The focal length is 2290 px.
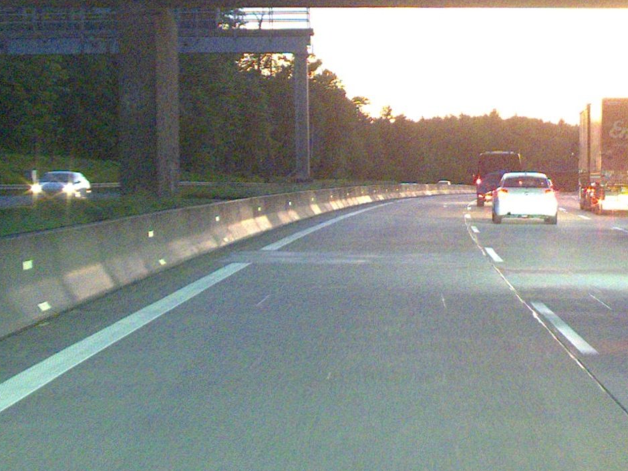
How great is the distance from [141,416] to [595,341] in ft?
20.6

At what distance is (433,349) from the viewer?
59.3 feet

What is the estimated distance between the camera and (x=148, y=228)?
99.0 feet

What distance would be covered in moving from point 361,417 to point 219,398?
1.23 metres

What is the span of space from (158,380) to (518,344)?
162 inches

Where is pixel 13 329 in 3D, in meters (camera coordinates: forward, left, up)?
(19.17, 2.50, -0.78)

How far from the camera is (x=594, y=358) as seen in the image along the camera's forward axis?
1711 cm

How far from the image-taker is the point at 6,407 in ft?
44.8

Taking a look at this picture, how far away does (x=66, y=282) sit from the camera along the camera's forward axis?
2280 centimetres

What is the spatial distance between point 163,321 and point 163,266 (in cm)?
924

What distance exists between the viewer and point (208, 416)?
43.6ft

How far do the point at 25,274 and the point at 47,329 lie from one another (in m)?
1.52

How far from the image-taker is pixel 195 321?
20838 millimetres

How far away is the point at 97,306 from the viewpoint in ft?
75.1

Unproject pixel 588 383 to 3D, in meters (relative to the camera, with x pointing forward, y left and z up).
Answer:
(15.28, -1.84, -0.98)

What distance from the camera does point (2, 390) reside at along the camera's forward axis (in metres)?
14.7

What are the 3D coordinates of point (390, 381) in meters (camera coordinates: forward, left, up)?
(15.36, -0.51, -0.97)

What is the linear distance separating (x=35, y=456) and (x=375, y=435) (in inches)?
76.4
